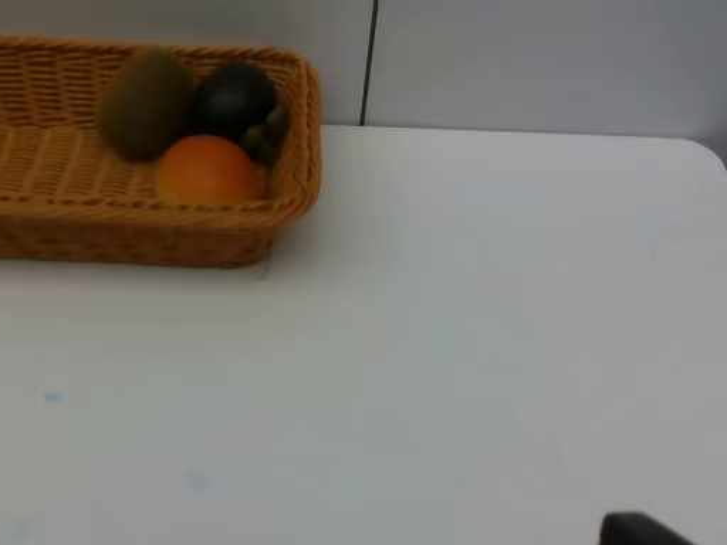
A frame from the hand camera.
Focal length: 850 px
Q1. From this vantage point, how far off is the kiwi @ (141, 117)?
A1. 25.8 in

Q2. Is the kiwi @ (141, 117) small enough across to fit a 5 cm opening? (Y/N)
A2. N

